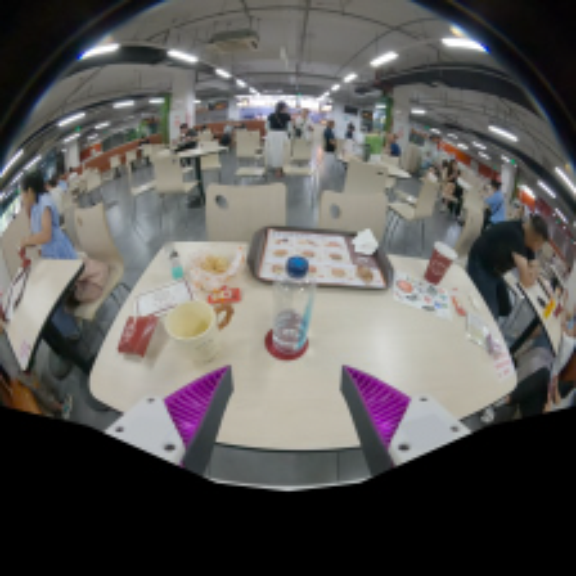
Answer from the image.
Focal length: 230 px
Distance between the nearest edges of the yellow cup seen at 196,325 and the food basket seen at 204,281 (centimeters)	12.3
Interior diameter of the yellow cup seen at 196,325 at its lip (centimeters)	8.5
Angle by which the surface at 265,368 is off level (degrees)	0
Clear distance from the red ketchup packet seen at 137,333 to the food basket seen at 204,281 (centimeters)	11.9
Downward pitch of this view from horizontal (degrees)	44
